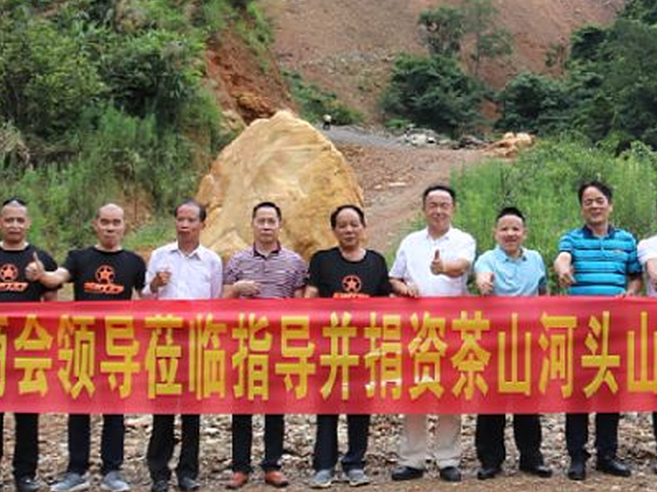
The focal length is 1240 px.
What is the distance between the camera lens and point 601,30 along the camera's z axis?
155 ft

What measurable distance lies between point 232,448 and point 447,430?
110 cm

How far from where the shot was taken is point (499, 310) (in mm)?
6218

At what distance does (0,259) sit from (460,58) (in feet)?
146

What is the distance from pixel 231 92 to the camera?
21.0 meters

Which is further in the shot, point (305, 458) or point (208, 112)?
point (208, 112)

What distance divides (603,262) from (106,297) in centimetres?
251

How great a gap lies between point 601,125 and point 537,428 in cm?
3408

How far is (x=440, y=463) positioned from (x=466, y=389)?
42cm

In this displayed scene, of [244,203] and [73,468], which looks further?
[244,203]

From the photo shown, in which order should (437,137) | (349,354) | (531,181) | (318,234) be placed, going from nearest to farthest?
(349,354)
(318,234)
(531,181)
(437,137)

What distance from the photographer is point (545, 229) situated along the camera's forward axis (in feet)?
39.5

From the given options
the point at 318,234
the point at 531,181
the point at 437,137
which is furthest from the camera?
the point at 437,137

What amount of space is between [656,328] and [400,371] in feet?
4.26

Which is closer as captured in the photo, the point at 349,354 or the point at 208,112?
the point at 349,354

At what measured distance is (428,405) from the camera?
6209 millimetres

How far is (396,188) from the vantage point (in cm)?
2187

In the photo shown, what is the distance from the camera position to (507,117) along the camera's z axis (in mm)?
43820

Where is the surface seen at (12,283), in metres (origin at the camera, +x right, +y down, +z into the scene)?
(-1.54, 0.18, 6.42)

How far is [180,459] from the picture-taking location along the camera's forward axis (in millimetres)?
6353

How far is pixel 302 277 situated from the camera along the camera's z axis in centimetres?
642

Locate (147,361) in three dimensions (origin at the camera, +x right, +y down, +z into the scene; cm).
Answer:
(-88, 56, 634)

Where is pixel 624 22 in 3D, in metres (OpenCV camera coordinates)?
(10.53, -7.96, 42.97)
